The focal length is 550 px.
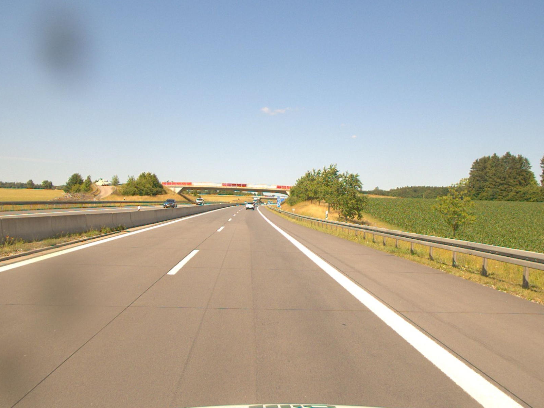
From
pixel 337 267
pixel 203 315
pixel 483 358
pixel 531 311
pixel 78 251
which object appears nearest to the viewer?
pixel 483 358

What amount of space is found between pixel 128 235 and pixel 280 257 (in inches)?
392

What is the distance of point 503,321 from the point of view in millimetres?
7493

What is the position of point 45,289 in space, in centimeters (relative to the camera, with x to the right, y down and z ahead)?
(-382, 138, 918)

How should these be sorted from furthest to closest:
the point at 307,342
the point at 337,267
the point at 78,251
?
the point at 78,251, the point at 337,267, the point at 307,342

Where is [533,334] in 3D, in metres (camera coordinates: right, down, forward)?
(3.19, 1.52, 6.75)

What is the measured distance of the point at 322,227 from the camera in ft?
120

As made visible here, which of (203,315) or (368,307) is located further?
(368,307)

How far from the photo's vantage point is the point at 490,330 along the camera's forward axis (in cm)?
698

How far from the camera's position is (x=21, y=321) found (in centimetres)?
696

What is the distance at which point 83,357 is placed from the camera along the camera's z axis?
17.7 feet

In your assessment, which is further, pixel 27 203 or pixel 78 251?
pixel 27 203

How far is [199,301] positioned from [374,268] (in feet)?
20.6

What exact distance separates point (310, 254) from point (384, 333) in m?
10.6

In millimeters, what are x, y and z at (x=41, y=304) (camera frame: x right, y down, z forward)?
(-3357, 1395, 7955)

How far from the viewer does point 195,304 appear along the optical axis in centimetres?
824

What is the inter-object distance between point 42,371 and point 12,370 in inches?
10.2

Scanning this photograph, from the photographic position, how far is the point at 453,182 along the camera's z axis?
1546 inches

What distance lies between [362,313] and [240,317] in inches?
69.3

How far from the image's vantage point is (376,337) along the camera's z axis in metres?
6.55

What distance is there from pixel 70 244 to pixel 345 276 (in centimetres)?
1051

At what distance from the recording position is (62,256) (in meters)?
14.5

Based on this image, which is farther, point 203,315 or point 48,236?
point 48,236
